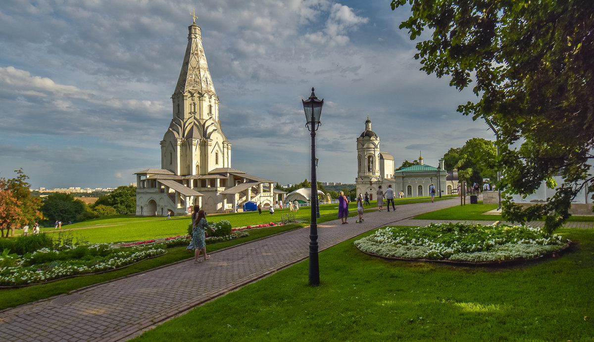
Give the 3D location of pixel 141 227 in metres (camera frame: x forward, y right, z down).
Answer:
(29.55, -13.95, 5.08)

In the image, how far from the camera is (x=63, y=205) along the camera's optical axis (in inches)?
2625

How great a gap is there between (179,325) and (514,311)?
18.5 feet

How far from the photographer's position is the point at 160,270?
10383mm

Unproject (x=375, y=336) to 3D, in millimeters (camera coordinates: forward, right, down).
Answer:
(4945, 1177, 2484)

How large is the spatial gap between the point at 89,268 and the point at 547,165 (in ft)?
39.6

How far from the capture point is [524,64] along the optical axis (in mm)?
5531

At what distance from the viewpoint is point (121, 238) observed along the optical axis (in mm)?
21062

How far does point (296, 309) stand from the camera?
21.0ft

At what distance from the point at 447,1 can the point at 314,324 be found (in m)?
5.84

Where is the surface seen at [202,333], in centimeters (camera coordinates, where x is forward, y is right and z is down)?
(548, -157, 271)

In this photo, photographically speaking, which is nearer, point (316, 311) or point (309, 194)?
point (316, 311)

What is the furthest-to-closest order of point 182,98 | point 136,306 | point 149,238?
point 182,98
point 149,238
point 136,306

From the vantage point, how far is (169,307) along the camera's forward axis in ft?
22.9

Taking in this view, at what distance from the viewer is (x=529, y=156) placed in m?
6.23

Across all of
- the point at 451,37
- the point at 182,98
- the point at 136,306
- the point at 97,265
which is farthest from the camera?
the point at 182,98

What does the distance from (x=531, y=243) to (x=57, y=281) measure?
12.8 m

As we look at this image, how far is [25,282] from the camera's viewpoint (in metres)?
8.95

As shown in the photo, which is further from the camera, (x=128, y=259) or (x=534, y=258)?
(x=128, y=259)

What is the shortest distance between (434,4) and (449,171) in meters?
74.6

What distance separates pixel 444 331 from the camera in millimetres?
4887

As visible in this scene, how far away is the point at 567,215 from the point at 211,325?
6472 mm

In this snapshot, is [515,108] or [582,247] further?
[582,247]
